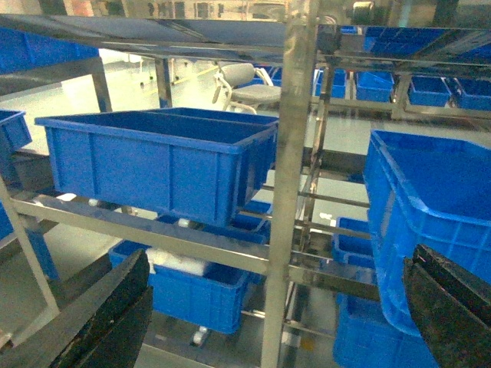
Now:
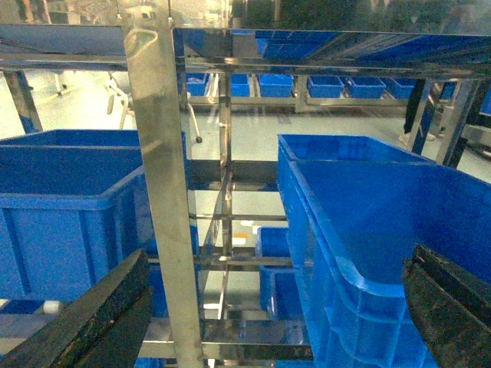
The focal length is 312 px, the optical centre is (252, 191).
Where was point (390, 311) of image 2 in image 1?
[446, 234]
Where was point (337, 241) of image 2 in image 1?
[413, 191]
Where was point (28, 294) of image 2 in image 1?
[171, 210]
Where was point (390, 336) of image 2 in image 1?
[444, 255]
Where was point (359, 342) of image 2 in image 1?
hidden
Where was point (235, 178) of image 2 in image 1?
[323, 166]
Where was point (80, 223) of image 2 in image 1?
[216, 162]
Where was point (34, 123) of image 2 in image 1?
[168, 101]
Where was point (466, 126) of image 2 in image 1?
out of view
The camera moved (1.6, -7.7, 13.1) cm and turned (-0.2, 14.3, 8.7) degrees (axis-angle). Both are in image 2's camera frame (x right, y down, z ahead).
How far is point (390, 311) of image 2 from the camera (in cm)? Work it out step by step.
Same point in image 1: (446, 234)
Lens distortion: small
Corrected for the turn = (446, 234) rotated by (0.2, -14.3, -8.7) degrees = (355, 207)
Parallax in y = 207 - 311 = -104 px
Pixels from centre = 207 - 191 = 16 px
Depth = (focal length * move down - pixels from centre * move ahead) / parallax = (312 * (-7.7) - 16 * 13.1) / (-104) = (-2402.4 - 209.6) / (-104) = -2612 / (-104) = 25.1 cm
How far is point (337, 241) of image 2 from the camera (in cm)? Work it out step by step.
Same point in image 1: (413, 191)
Lens distortion: small
Corrected for the turn = (413, 191) rotated by (0.2, -14.3, -8.7) degrees = (323, 173)
Parallax in y = 173 - 241 = -68 px
Pixels from centre = 173 - 191 = -18 px
Depth = (focal length * move down - pixels from centre * move ahead) / parallax = (312 * (-7.7) - (-18) * 13.1) / (-68) = (-2402.4 - (-235.8)) / (-68) = -2166.6 / (-68) = 31.9 cm
